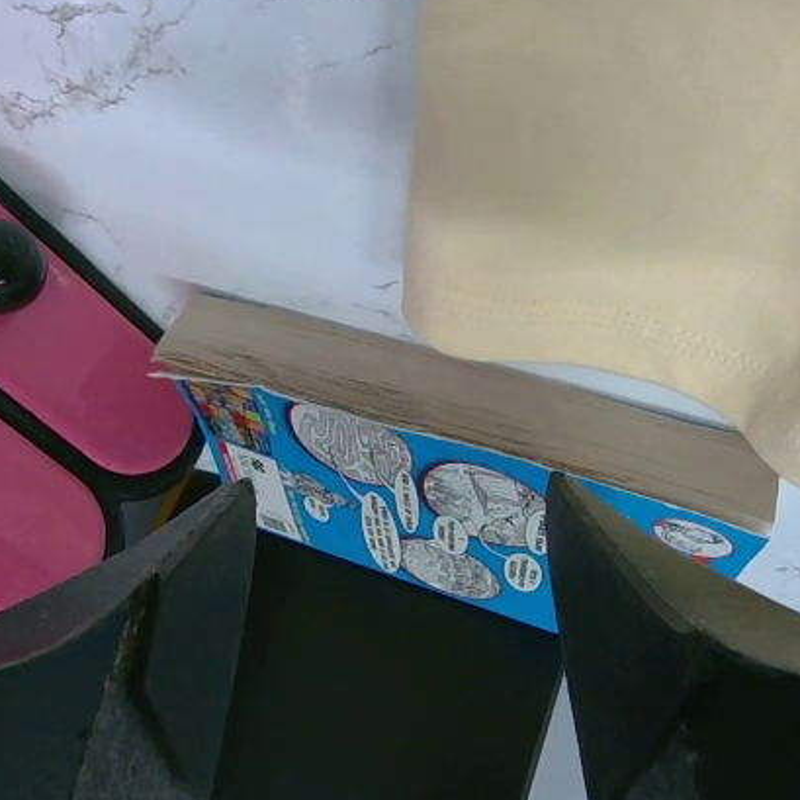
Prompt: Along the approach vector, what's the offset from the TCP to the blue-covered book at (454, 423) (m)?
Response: 0.060 metres

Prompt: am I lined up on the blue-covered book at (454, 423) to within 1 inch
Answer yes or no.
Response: no

